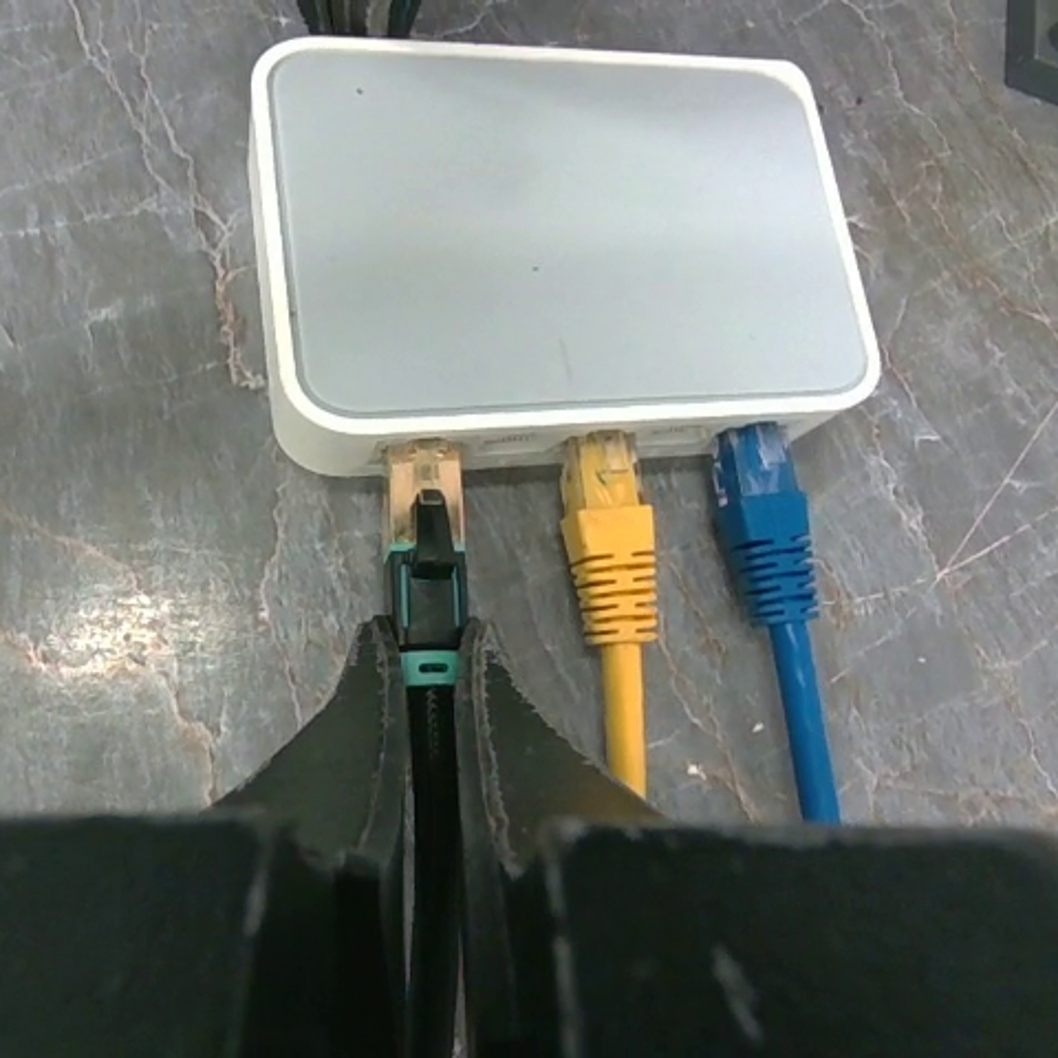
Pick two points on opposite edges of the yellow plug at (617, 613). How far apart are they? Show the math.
Real size ≈ 1.2 cm
Edges: (582, 615), (655, 612)
Size in the image = √((655 - 582)² + (615 - 612)²) = 73 px
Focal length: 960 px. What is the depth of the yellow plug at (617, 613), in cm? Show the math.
Distance = focal length × real size / size in the image = 960 × 1.2 / 73 = 15.8 cm
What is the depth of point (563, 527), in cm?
15.8
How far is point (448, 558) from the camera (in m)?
0.140
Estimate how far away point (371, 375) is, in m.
0.141
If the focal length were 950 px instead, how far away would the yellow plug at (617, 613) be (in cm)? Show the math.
Distance = focal length × real size / size in the image = 950 × 1.2 / 73 = 15.6 cm
